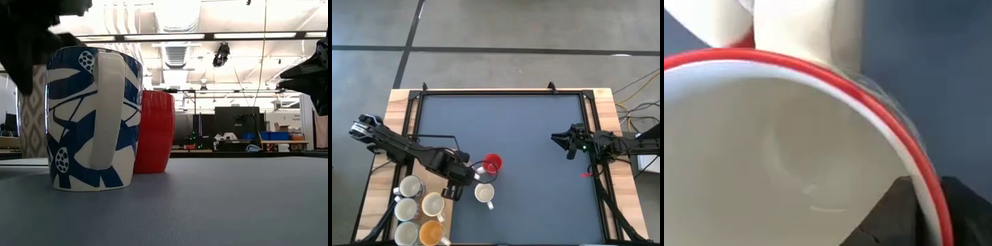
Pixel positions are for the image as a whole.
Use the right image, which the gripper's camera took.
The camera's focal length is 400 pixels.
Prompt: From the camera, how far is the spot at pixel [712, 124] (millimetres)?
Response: Depth: 128 mm.

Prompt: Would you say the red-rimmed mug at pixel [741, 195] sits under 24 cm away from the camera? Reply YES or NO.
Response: YES

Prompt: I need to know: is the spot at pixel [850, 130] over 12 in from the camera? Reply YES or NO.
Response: NO

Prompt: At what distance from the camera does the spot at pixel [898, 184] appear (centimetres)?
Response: The spot at pixel [898, 184] sits about 9.9 cm away.

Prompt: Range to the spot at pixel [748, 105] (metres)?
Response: Close to 0.134 m.

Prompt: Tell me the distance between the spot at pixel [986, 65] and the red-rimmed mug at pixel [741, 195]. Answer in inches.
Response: My estimate is 5.0 in.

